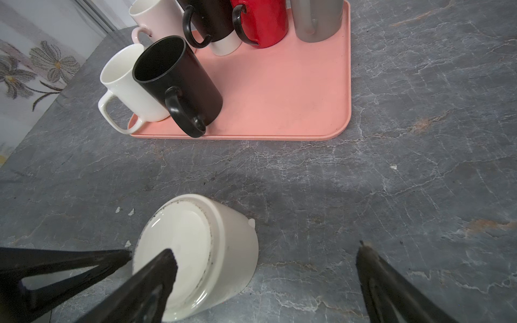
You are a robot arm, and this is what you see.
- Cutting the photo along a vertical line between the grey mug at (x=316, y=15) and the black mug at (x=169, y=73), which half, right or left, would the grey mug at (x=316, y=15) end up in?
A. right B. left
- A. right
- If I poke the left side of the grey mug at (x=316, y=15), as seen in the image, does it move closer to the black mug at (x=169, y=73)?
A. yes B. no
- B. no
